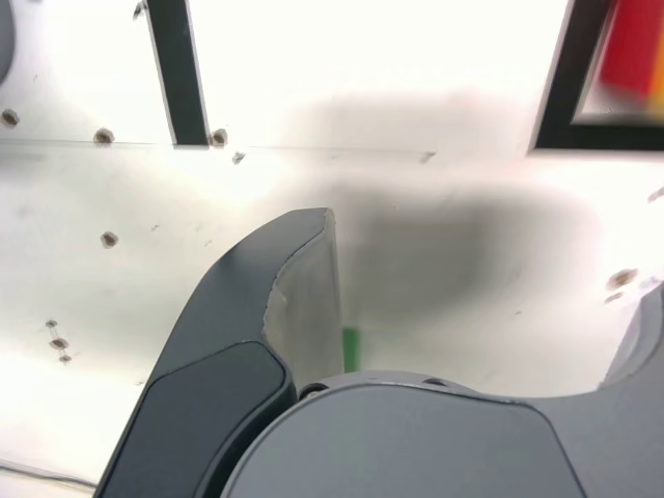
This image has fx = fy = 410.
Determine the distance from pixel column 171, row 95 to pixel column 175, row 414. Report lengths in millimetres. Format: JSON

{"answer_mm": 184}

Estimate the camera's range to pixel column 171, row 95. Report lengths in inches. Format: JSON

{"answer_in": 8.1}

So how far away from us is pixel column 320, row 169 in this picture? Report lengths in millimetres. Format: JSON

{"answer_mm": 221}

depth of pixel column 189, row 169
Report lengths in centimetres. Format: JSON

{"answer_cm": 22.6}

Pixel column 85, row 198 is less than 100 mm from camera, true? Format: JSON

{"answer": false}

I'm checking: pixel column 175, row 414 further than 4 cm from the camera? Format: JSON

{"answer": true}

